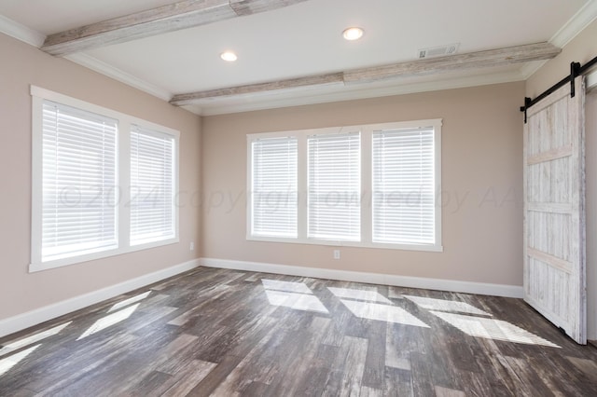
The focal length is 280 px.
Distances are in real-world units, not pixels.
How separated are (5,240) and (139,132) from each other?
6.53 feet

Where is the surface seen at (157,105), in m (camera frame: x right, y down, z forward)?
(-2.14, -1.41, 4.28)

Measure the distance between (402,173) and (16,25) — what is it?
15.0ft

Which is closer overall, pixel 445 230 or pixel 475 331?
pixel 475 331

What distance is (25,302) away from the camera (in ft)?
9.14

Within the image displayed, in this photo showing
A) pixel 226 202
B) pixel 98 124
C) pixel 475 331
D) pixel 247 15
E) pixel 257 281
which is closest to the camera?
pixel 247 15

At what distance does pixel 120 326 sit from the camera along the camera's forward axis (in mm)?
2805

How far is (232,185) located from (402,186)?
9.32 ft

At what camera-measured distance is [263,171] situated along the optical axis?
4875 millimetres

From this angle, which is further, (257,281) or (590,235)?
(257,281)

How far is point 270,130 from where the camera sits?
4789mm

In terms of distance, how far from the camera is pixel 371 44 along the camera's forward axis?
9.77 feet

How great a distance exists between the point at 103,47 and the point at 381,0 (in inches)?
107

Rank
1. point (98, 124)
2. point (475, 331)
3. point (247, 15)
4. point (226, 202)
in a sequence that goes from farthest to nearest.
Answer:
point (226, 202) → point (98, 124) → point (475, 331) → point (247, 15)

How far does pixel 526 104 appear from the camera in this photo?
137 inches

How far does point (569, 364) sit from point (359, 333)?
1.60m

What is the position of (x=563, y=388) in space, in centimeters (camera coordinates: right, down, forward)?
(181, 130, 193)

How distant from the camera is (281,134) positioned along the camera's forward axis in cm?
471

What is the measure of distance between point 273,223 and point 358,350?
8.98ft

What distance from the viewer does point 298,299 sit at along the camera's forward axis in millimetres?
3568

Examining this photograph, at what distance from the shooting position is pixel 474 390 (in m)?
1.90

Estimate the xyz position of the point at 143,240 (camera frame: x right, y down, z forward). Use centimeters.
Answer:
(-226, 62, 411)

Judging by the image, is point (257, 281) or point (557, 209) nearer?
point (557, 209)
